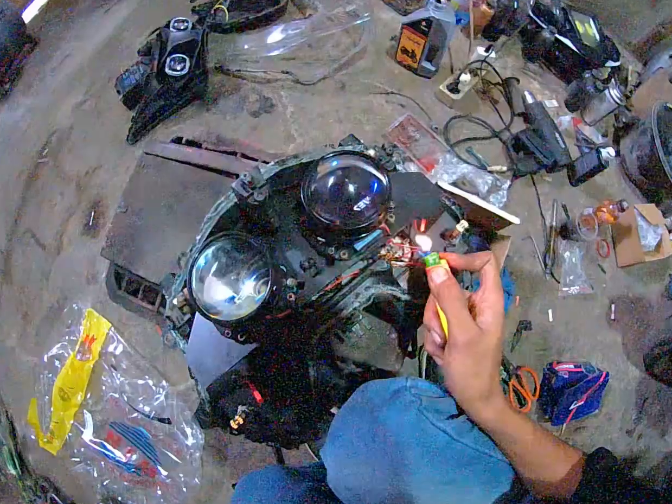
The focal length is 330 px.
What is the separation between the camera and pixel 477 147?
71.3cm

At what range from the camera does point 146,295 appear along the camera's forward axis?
1.251ft

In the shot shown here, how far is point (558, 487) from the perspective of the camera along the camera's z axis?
0.781 ft

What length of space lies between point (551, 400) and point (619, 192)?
2.032 feet

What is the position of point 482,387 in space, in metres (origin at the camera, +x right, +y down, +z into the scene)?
(0.119, 0.112, 0.240)

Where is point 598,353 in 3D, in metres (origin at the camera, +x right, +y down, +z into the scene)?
(0.668, 0.259, 0.630)

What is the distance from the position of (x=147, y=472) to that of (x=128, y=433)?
99 mm

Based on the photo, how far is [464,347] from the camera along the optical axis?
239mm

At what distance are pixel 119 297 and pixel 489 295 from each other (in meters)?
0.457

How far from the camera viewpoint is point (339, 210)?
265 mm

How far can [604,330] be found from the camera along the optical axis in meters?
0.640

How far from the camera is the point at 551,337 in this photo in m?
0.644

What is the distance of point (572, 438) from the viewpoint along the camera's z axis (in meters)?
0.583

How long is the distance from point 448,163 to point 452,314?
531 mm

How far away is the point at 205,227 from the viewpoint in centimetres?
26.2

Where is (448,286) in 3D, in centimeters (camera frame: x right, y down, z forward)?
(9.2, 2.8, 26.2)
